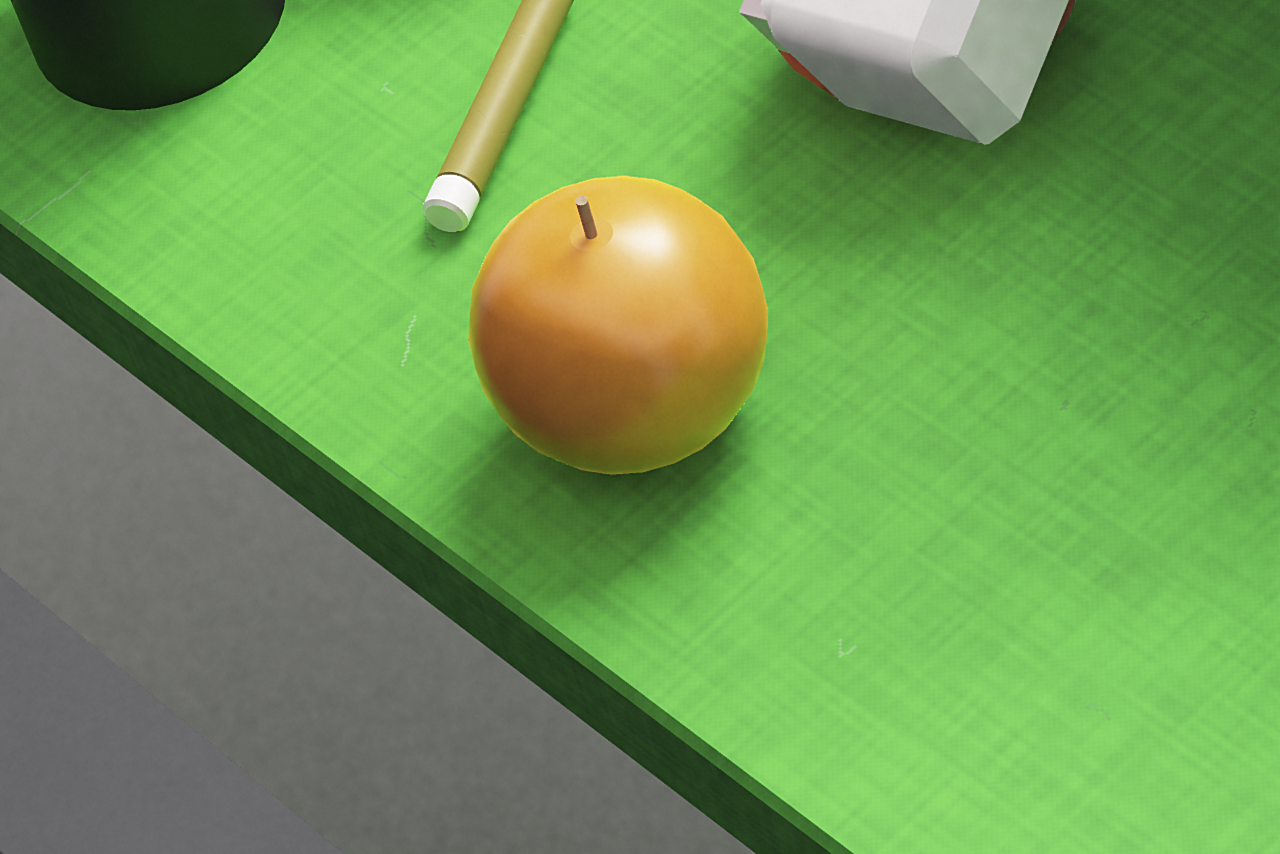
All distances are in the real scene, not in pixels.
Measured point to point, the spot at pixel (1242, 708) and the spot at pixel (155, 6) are 29.7 cm apart.
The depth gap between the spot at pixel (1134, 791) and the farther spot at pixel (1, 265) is 17.5 cm.
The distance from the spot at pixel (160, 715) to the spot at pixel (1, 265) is 62.9 cm.
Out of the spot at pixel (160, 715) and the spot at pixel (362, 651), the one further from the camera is the spot at pixel (362, 651).
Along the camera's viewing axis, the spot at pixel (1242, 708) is 86.0 cm out.
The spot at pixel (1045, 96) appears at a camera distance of 96.9 cm.
